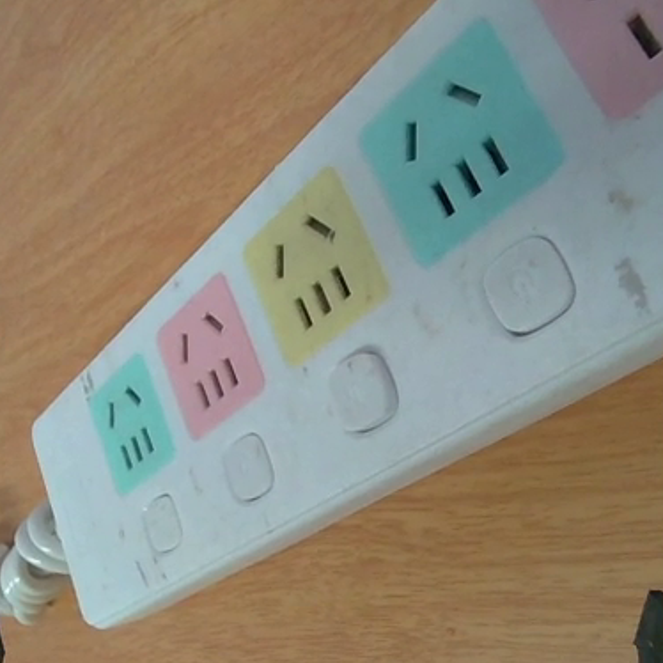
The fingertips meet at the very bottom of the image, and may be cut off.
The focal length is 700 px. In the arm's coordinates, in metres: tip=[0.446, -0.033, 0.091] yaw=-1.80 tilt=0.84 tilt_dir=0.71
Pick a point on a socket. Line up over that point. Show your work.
Socket: pixel (465, 140)
Going straight down, the gripper lands at: (557, 543)
Offset right in the image ≈ -0.003 m
Offset up in the image ≈ 0.079 m
Image right, in the arm's axes = (cos(yaw), sin(yaw)) = (cos(-1.80), sin(-1.80)) = (-0.227, -0.974)
Image up, in the arm's axes = (-sin(yaw), cos(yaw)) = (0.974, -0.227)
Move = offset right × image right + offset up × image up = -0.003 × (-0.227, -0.974) + 0.079 × (0.974, -0.227) = (0.078, -0.015) m
New position = tip + move = (0.446, -0.033) + (0.078, -0.015) = (0.524, -0.048) m
Length of the move = √(0.078² + (-0.015)²) = 0.079 m
Lined up before moving (within 0.02 m)? 0.079 ≥ 0.02, so no
